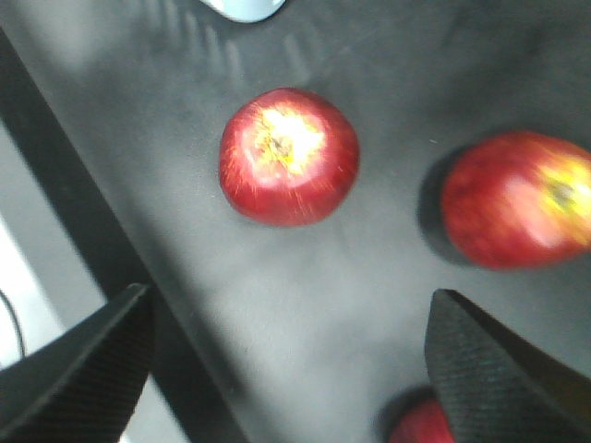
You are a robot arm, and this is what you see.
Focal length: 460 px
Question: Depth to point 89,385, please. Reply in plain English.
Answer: Measured from the camera, point 89,385 is 3.2 in away.

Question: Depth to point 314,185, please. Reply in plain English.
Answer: Measured from the camera, point 314,185 is 8.4 in away.

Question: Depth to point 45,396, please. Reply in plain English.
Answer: Measured from the camera, point 45,396 is 2.7 in away.

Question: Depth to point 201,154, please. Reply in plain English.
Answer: Measured from the camera, point 201,154 is 11.5 in away.

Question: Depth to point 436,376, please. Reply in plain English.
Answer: Measured from the camera, point 436,376 is 4.5 in away.

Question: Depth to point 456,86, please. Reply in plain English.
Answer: Measured from the camera, point 456,86 is 11.7 in away.

